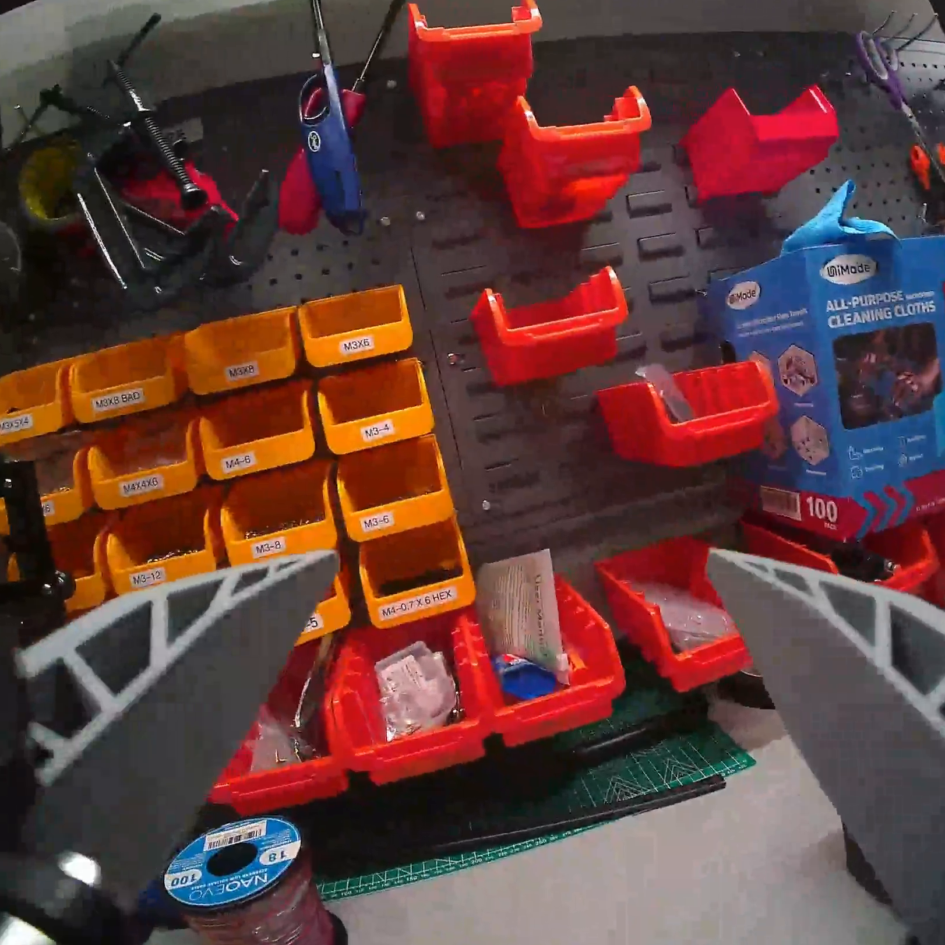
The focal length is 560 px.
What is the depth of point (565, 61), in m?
0.612
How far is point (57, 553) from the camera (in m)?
0.447
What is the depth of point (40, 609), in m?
0.360
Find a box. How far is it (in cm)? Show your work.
Position in the image: (859, 325)
Edges: (829, 244), (875, 530)
Size in pixels = √((875 − 829)² + (530 − 244)²) = 290 px
Actual size ≈ 23.3 cm
Depth = focal length × actual size / size in pixels = 560 × 23.3 / 290 = 45.0 cm
